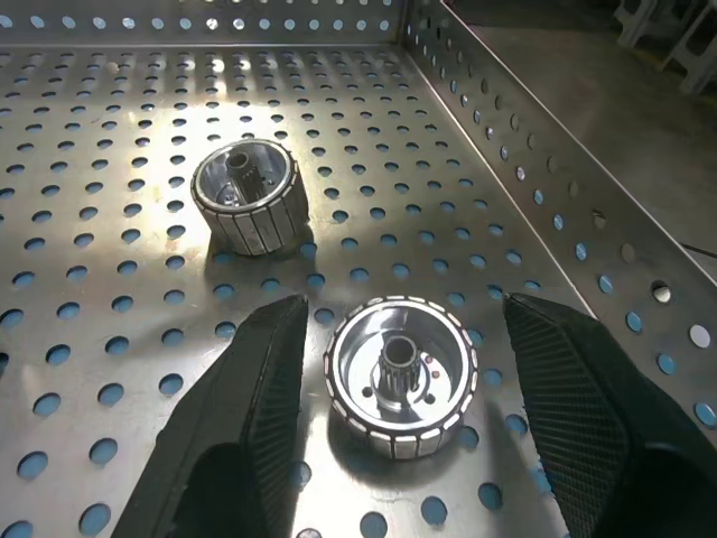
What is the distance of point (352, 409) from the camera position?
0.096 m

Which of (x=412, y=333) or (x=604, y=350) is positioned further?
(x=412, y=333)

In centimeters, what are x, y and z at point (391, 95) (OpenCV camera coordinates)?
(1.7, -9.4, 23.0)

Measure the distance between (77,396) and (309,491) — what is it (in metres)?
0.065

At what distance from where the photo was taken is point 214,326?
13.1 centimetres

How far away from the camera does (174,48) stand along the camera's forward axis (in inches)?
9.62

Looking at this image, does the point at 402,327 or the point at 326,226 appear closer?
the point at 402,327

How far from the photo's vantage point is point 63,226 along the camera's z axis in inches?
5.96

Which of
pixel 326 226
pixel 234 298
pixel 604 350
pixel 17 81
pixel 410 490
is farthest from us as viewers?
pixel 17 81

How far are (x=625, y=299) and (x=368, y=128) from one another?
13.3 cm

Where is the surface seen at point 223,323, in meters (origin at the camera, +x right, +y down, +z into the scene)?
(-0.041, 0.015, 0.132)

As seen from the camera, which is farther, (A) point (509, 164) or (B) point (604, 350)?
(A) point (509, 164)

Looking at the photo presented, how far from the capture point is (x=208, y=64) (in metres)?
0.238

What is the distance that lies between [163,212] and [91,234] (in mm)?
25

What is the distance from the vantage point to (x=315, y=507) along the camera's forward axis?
0.101 m

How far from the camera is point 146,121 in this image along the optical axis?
0.199 meters

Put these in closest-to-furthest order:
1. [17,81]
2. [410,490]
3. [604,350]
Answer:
1. [604,350]
2. [410,490]
3. [17,81]

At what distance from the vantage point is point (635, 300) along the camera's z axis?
0.129 meters

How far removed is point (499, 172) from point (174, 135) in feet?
0.471

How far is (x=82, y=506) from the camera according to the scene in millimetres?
97

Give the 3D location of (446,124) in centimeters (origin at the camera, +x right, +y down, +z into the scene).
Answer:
(4.3, -7.4, 21.7)

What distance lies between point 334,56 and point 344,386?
8.69 inches

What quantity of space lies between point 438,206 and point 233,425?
0.132m
